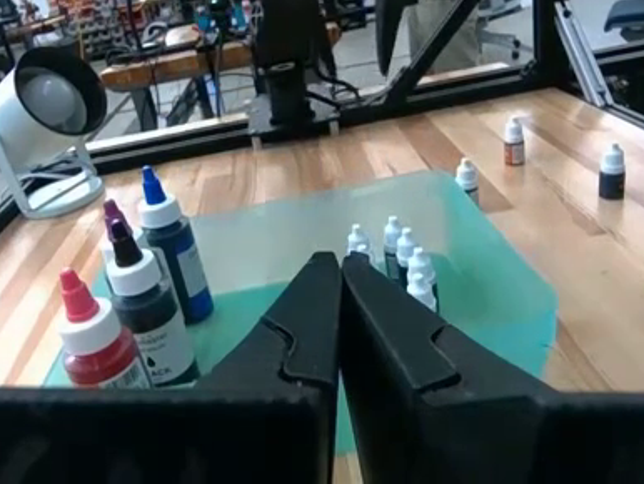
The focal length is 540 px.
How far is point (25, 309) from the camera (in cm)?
47.9
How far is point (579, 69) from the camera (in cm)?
70.2
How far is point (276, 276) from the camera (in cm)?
43.6
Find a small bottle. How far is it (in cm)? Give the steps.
Pixel: (613, 164)
Endpoints: (612, 144), (612, 199)
Apparent span = 199 − 144 = 55 px
Real span ≈ 4.7 cm
Depth = focal length × real span / apparent span = 540 × 4.7 / 55 = 46.1 cm
